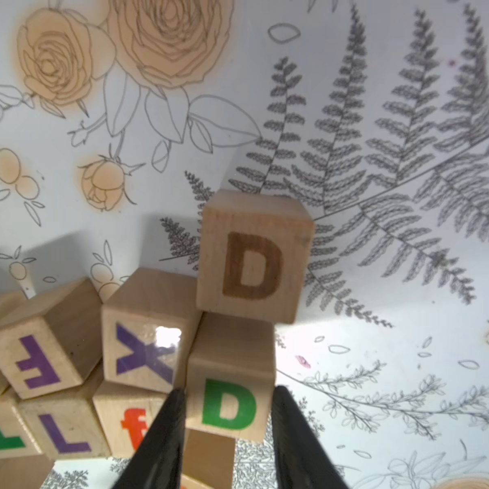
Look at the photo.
**Question:** In order to align with the pale block at column 151, row 314, should the arm translate left or right?
**Answer:** left

**Question:** Side of the white flower-print table cover at column 423, row 116 with respect to the end effector: left or right?
**Answer:** right

**Question:** If we only count the gripper's forward direction, how far is the white flower-print table cover at column 423, row 116 from the fingertips? In cm, please. Round it.
**Answer:** 3 centimetres

